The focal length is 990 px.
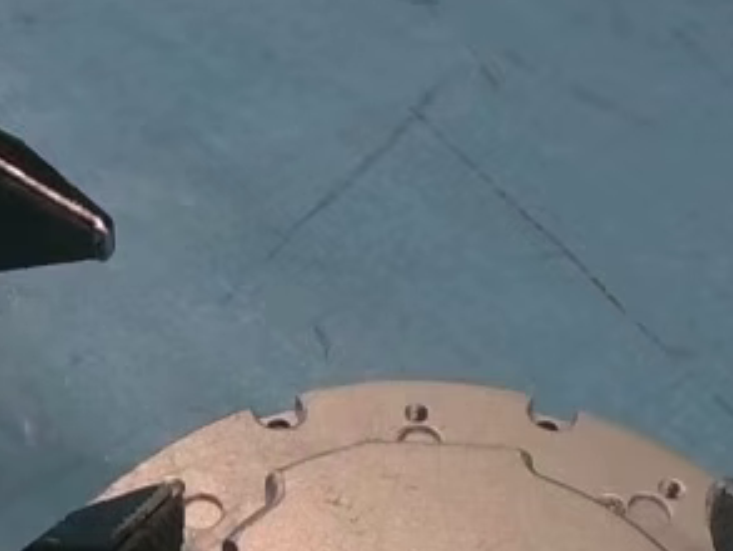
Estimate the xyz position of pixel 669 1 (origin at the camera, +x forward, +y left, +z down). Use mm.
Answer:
(317, -92, -83)

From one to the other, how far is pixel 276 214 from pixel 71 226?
0.101 metres

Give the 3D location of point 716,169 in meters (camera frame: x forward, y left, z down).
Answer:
(0.248, -0.085, -0.025)

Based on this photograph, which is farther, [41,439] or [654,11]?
[654,11]

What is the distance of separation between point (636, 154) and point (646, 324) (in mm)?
64

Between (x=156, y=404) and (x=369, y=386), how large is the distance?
79mm

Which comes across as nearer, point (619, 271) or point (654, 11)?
point (619, 271)

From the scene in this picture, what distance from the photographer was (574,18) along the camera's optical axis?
1.015 feet

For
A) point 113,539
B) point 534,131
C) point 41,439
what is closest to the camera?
point 113,539

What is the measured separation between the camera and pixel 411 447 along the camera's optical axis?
0.109 m

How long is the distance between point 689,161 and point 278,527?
18.3 centimetres

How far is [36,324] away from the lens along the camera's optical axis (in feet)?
0.682

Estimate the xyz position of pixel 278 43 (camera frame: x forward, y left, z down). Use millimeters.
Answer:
(299, 26, -67)

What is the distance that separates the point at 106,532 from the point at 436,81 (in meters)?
0.216

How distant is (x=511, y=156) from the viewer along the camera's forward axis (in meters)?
0.253

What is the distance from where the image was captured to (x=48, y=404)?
0.191m

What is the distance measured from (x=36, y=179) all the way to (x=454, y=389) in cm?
6.3

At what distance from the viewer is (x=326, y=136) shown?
0.261m

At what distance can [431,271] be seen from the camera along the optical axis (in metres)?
0.218

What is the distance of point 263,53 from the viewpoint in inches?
11.64

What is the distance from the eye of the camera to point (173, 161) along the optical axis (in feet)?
0.833

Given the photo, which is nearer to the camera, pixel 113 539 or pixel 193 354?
pixel 113 539

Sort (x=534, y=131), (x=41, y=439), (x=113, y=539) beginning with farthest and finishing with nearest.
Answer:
(x=534, y=131) → (x=41, y=439) → (x=113, y=539)
